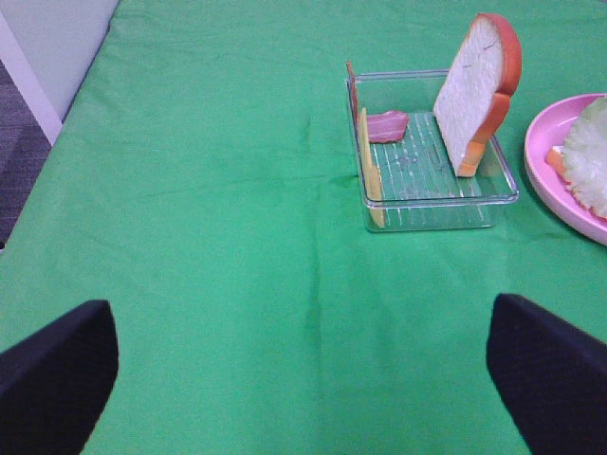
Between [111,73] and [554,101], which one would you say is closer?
[554,101]

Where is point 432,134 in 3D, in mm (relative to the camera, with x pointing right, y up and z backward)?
(145, 81, -524)

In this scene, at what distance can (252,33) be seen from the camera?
667 mm

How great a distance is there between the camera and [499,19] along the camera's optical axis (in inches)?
16.48

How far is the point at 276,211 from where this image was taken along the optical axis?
1.505 ft

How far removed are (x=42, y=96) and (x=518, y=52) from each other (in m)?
0.494

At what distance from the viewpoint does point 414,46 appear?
63.7 centimetres

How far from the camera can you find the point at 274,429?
1.092ft

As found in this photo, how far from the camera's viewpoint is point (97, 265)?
424mm

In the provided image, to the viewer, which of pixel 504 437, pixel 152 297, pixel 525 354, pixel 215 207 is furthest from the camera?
pixel 215 207

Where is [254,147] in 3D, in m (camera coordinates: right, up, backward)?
(-0.052, 0.066, -0.519)

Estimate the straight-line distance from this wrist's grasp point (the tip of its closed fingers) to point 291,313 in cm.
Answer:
27.4

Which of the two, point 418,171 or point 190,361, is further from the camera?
point 418,171

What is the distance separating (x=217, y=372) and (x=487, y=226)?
10.66 inches

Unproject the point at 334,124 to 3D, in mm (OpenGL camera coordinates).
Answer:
(38, 95, -540)

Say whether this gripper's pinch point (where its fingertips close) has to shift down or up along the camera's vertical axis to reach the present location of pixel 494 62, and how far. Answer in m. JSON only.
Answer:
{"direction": "up", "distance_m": 0.157}

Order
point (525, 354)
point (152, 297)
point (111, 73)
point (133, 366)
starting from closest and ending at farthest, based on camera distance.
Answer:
1. point (525, 354)
2. point (133, 366)
3. point (152, 297)
4. point (111, 73)

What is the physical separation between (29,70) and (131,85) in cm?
11.6

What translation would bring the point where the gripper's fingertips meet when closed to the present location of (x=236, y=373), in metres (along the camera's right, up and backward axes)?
(-0.050, -0.096, -0.238)

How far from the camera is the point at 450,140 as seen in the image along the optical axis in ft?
1.609

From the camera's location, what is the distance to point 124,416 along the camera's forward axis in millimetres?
341

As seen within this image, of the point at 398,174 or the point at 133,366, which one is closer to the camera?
the point at 133,366

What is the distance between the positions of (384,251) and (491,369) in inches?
12.04

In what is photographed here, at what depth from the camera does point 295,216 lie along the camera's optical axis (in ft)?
1.489

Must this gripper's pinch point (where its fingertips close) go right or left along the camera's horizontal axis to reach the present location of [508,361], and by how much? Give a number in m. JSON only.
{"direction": "right", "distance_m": 0.049}

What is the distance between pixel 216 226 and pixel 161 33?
366mm

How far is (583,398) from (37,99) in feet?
1.946
